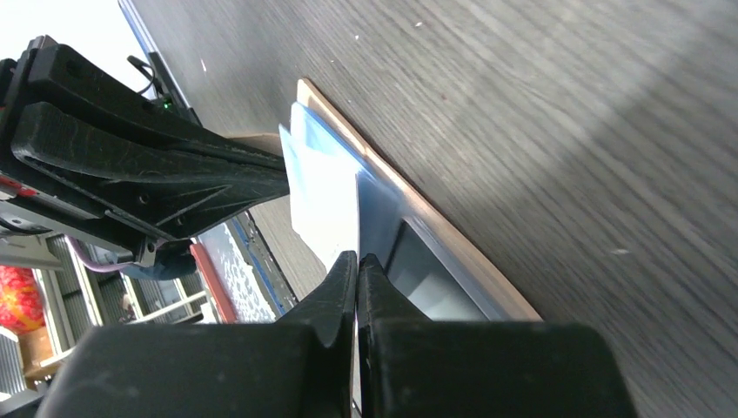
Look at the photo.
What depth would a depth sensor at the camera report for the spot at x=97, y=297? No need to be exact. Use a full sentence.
The spot at x=97, y=297 appears at a camera distance of 3.55m.
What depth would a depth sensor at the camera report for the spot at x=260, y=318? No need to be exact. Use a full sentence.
The spot at x=260, y=318 appears at a camera distance of 0.52m.
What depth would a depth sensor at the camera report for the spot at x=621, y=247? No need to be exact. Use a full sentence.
The spot at x=621, y=247 appears at a camera distance of 0.08m.
